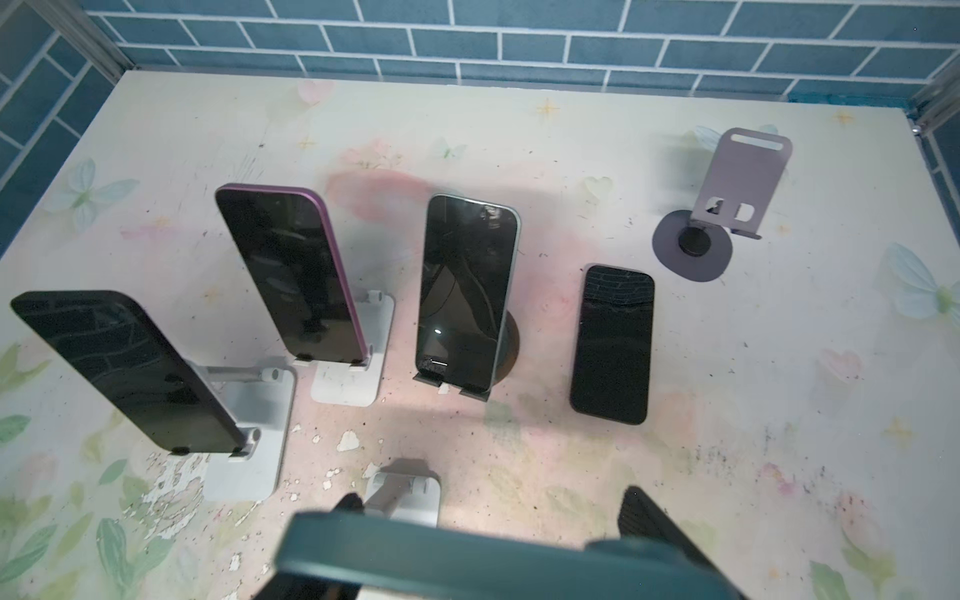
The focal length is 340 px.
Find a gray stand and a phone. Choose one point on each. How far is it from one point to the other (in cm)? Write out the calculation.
Gray stand: pixel (255, 392), depth ≈ 34.1 cm
Phone: pixel (611, 363), depth ≈ 33.6 cm
Offset across the image ≈ 35.9 cm
Depth offset = 34.1 − 33.6 = 0.5 cm
Total distance = √(offset across the image² + depth offset²) = √(35.9² + 0.5²) = 35.9 cm
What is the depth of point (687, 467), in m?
0.307
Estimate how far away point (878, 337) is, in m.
0.340
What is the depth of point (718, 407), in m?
0.324
